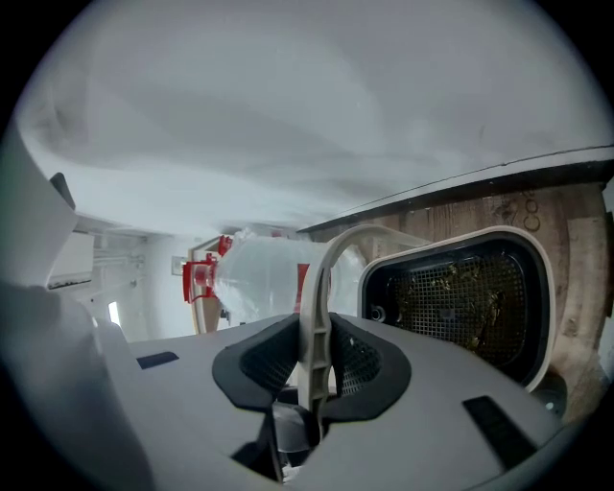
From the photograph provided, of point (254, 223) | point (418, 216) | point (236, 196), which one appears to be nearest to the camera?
point (418, 216)

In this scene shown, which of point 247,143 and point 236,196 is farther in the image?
point 236,196

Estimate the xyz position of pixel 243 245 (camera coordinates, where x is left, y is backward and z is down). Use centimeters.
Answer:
(16.3, -33.4, 0.5)

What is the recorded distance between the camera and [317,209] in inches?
18.11

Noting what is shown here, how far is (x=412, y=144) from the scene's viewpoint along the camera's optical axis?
14.4 centimetres

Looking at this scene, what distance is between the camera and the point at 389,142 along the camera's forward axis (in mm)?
152

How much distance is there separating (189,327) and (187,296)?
235.6cm

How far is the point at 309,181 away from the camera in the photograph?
0.291 m

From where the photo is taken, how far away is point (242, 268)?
311mm

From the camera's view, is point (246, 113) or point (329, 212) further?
point (329, 212)

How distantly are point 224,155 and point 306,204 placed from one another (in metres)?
0.264

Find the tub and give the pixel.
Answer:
(460, 293)

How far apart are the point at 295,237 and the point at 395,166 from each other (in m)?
0.624

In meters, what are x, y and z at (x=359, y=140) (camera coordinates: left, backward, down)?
(-0.064, -0.161, -0.134)

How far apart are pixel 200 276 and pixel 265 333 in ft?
1.097

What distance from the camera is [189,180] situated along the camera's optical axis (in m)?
0.287

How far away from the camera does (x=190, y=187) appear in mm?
325

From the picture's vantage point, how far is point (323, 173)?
10.00 inches
